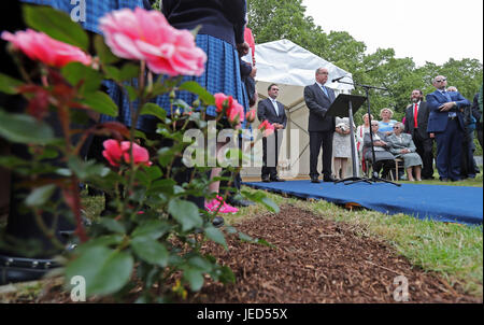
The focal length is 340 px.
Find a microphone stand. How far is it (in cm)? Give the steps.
Location: (373, 161)
Opposite edges: (361, 84), (374, 182)
Span in pixels = √((374 - 361)² + (182 - 84)²) = 99 px
Physical span ≈ 140.7 cm
Distance = focal length × physical span / span in pixels = 340 × 140.7 / 99 = 483.2 cm
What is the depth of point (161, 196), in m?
1.347
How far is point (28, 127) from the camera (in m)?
1.089
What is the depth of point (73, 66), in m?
1.164
